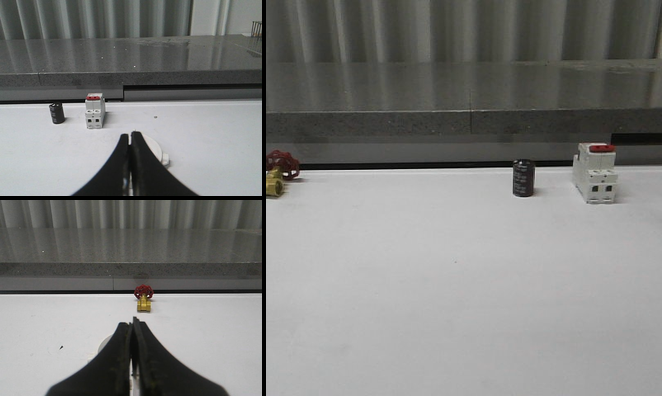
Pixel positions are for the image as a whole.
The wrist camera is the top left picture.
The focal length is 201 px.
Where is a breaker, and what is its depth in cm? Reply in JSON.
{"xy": [95, 111], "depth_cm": 45.9}
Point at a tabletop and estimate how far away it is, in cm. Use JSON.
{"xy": [212, 135], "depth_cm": 44.0}
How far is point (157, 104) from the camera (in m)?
0.580
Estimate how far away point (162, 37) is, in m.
1.025
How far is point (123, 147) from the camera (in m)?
0.094
